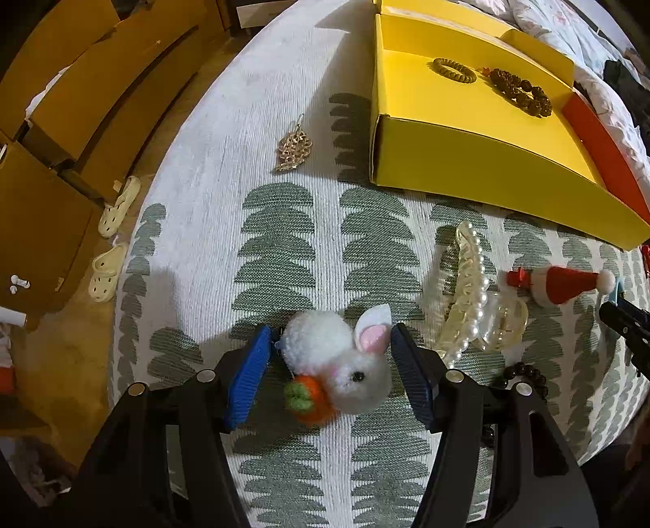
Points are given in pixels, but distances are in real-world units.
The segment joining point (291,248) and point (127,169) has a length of 838 mm.
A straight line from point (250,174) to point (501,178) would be 161 mm long.
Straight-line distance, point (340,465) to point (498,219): 189 mm.
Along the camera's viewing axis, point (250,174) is 158 mm out.
